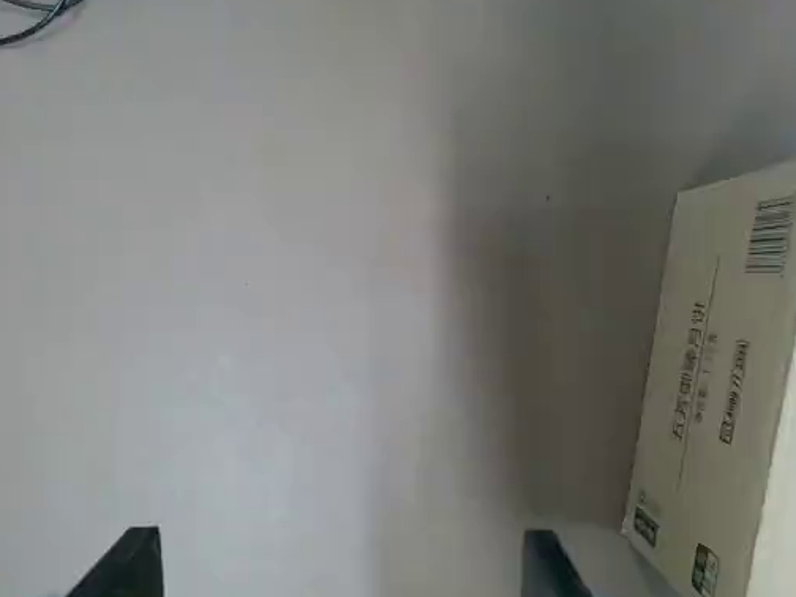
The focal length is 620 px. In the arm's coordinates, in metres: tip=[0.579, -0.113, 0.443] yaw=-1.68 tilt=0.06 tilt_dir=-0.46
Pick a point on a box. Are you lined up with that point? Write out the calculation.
Box: at (757, 496)
Where the gripper would land: (368, 360)
Error right in the image ≈ 0.266 m
Error up in the image ≈ -0.074 m
Image right, in the arm's axes = (cos(yaw), sin(yaw)) = (cos(-1.68), sin(-1.68)) = (-0.109, -0.994)
Image up, in the arm's axes = (-sin(yaw), cos(yaw)) = (0.994, -0.109)
Move = error right · image right + error up · image up = 0.266 · (-0.109, -0.994) + (-0.074) · (0.994, -0.109) = (-0.103, -0.256) m
New position = tip + move = (0.579, -0.113) + (-0.103, -0.256) = (0.476, -0.369) m
Length of the move = √((-0.103)² + (-0.256)²) = 0.276 m
Lined up (within 0.02 m)? 0.276 ≥ 0.02, so no
